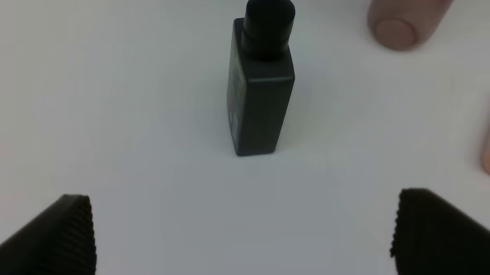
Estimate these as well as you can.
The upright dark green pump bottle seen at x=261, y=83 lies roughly 8 inches from the fingertips.
